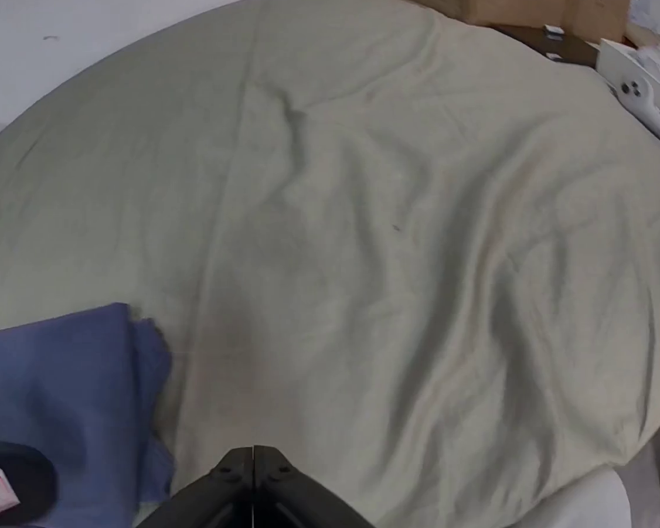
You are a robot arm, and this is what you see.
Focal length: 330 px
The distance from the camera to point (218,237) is 24.3 cm.
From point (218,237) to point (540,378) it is 23.7 cm.
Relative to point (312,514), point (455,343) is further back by 12.3 cm.
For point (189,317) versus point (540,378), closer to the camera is point (540,378).
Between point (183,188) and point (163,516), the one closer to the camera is point (163,516).
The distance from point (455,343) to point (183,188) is 25.6 cm.
